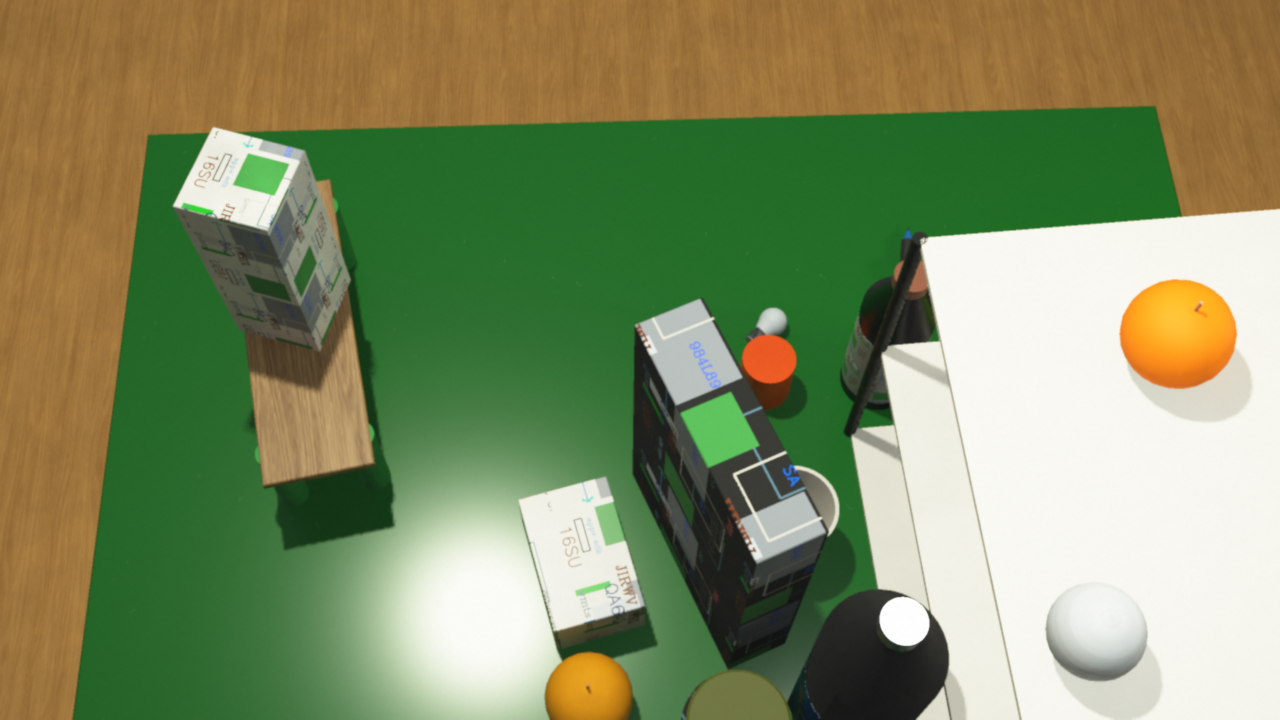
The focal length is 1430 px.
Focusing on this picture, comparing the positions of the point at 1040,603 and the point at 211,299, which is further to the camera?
the point at 211,299

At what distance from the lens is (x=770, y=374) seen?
1.240 meters

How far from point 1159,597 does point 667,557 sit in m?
0.464

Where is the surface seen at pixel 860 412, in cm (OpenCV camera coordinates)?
(18.9, 4.5, 122.8)

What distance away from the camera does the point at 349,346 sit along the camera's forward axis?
3.954ft

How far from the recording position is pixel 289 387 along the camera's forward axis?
46.78 inches

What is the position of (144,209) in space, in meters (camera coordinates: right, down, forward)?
(-0.476, -0.144, 1.373)

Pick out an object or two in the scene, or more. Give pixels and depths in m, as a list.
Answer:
- bottle [873, 661]: 0.913 m

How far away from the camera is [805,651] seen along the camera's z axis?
1.193 m

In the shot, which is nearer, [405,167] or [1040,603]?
[1040,603]

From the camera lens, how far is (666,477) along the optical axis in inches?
43.72

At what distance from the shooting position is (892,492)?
1249 millimetres

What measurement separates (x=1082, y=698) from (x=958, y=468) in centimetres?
26.8

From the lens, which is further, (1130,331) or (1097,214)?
(1097,214)

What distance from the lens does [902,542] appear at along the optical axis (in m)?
1.229

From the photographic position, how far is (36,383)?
6.446 feet

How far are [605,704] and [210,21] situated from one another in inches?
59.96

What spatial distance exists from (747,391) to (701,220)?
0.425 m
